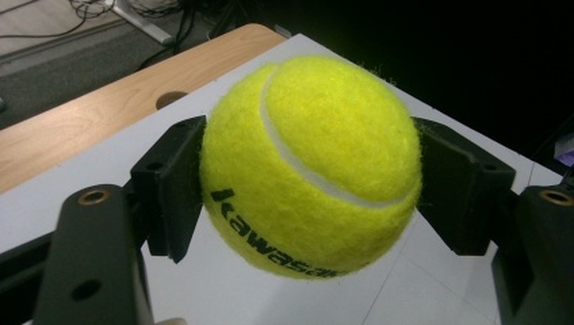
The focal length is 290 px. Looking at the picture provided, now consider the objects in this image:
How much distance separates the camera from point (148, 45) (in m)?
1.510

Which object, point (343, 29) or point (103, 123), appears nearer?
point (103, 123)

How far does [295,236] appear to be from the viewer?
74mm

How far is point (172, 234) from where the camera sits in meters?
0.080

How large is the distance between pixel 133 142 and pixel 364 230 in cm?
29.4

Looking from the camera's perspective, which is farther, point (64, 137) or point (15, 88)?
point (15, 88)

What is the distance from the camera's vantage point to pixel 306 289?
9.49 inches

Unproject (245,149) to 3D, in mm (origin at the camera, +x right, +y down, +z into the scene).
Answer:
(-10, -3, 74)

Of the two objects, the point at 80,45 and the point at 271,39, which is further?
the point at 80,45

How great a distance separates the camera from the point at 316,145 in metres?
0.068

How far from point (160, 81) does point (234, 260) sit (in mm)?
280

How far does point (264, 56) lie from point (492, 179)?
41.4 cm

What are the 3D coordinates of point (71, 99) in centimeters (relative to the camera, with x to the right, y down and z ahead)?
(-87.9, -25.7, 119.2)

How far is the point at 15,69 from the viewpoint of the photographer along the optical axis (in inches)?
48.97

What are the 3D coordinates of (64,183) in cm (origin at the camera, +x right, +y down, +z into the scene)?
(-20.0, 1.9, 26.3)

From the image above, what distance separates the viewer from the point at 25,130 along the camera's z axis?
0.316 m

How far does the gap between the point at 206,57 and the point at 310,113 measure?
43.2 centimetres

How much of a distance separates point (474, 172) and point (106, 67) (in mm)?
1615

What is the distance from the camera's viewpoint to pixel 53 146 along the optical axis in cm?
31.0

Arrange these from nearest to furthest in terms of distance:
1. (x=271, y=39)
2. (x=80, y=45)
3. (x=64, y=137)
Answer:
(x=64, y=137) < (x=271, y=39) < (x=80, y=45)

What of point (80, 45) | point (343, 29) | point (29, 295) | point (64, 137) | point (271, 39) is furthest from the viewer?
point (80, 45)

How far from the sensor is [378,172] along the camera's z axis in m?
0.071

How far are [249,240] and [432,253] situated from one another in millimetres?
262
